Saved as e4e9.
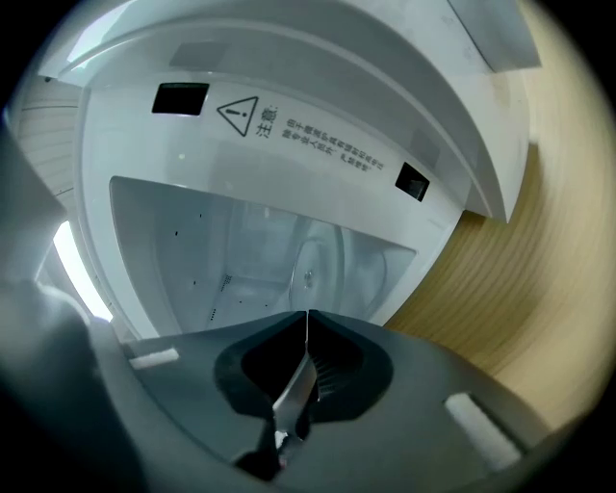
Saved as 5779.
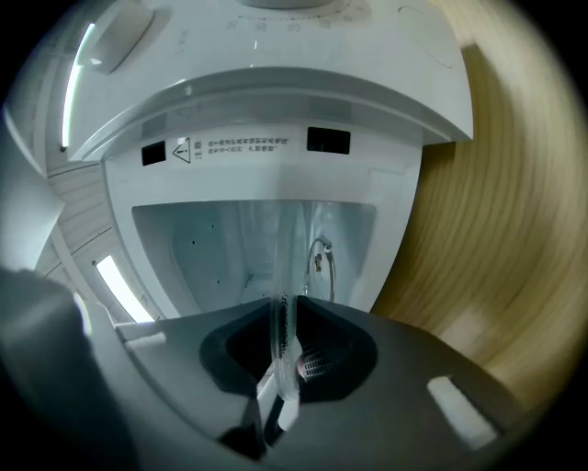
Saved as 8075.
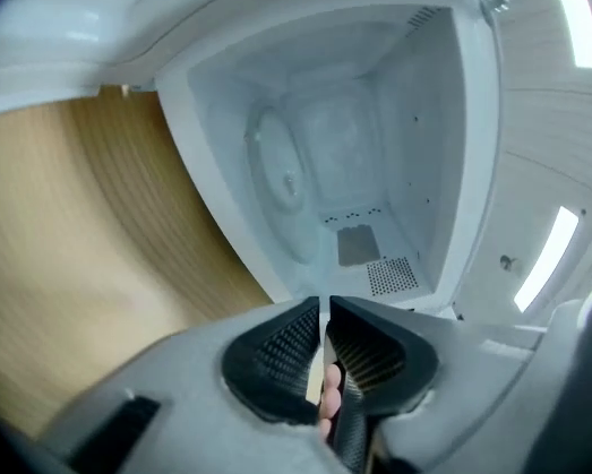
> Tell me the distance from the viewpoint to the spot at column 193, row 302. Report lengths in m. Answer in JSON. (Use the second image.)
{"estimate_m": 0.146}
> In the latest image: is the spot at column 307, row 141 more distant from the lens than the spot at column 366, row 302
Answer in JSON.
{"estimate": true}
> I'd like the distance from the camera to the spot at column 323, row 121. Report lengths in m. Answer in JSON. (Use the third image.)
{"estimate_m": 0.291}
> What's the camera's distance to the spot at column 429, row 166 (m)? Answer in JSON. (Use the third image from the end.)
{"estimate_m": 0.054}
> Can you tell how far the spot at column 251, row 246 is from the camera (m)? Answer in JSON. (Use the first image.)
{"estimate_m": 0.342}
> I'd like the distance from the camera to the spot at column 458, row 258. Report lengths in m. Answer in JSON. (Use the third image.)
{"estimate_m": 0.133}
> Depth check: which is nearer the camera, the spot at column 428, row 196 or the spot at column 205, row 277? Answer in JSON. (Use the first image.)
{"estimate": "spot at column 428, row 196"}
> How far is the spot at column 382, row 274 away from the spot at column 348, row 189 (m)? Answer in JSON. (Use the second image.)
{"estimate_m": 0.077}
